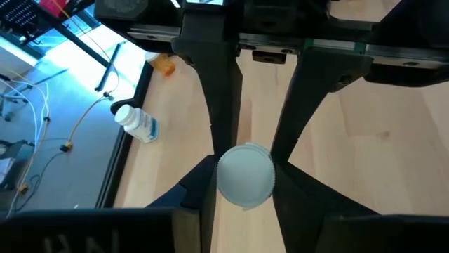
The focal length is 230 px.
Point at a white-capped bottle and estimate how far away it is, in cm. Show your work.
Location: (245, 176)
Opposite edges: (245, 143), (245, 209)
Size in the image = 209 - 143 = 66 px
True size: about 3.0 cm
Distance from the camera = focal length * true size / size in the image = 230 * 3.0 / 66 = 10.5 cm
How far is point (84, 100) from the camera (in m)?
2.86
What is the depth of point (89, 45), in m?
3.12
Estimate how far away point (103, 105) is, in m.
2.58
